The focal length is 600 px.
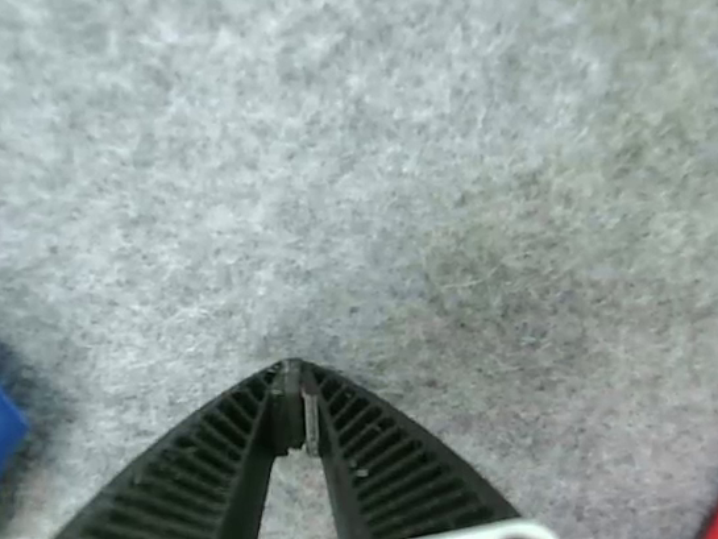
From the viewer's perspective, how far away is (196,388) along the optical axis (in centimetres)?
11.7

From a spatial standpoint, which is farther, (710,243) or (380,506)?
(710,243)

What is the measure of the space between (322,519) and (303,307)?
0.051 meters

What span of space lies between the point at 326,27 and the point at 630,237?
0.064 m

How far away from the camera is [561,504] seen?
0.131 metres

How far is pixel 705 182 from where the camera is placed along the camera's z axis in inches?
4.19

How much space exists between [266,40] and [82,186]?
40 mm

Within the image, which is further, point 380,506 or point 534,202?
point 534,202

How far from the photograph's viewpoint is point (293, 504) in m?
0.129

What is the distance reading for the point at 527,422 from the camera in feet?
0.403

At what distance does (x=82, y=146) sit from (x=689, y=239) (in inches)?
4.21

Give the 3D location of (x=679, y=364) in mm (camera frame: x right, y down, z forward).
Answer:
(62, 18, 119)

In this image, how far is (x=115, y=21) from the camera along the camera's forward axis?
93 millimetres

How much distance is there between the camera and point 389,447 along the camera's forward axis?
0.096 metres

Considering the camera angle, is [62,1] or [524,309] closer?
[62,1]

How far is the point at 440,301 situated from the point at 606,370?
0.120 feet

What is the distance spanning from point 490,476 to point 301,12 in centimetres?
9.7

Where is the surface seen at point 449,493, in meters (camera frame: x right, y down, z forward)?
(0.013, 0.032, 0.087)

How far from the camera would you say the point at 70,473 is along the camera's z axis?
12.3 centimetres

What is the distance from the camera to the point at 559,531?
134 mm

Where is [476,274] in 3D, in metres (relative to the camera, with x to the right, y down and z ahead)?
(0.021, 0.001, 0.110)
